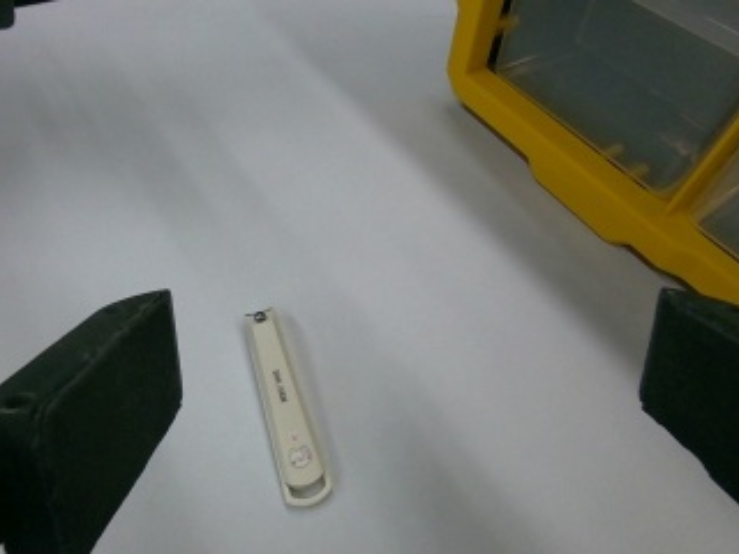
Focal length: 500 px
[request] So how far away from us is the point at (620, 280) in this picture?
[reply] Estimated at 8.6 in.
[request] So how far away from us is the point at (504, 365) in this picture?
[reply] Estimated at 7.6 in.
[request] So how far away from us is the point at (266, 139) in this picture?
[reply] Estimated at 10.2 in.
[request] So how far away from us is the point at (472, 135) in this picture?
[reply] Estimated at 10.7 in.
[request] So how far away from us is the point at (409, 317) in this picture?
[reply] Estimated at 7.9 in.
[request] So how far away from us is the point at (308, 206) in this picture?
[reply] Estimated at 9.2 in.
